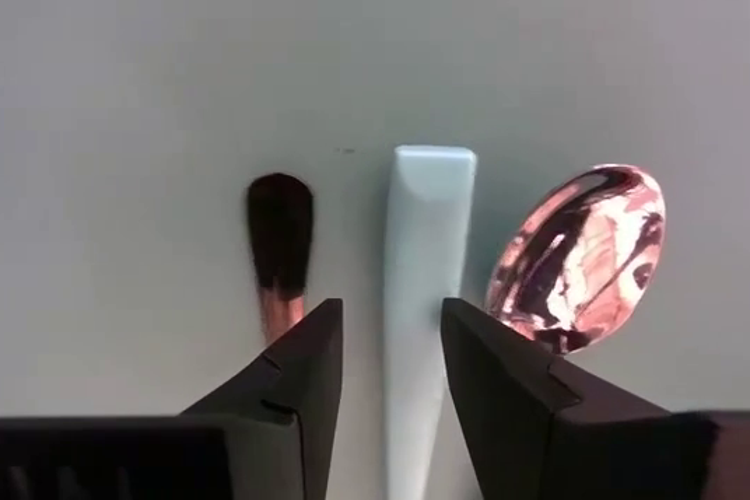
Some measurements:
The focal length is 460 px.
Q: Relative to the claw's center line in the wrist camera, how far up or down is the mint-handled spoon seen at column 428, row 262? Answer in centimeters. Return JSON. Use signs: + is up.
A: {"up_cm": 1.4}
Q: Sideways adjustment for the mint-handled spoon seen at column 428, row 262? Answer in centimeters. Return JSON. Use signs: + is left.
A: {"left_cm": -0.6}
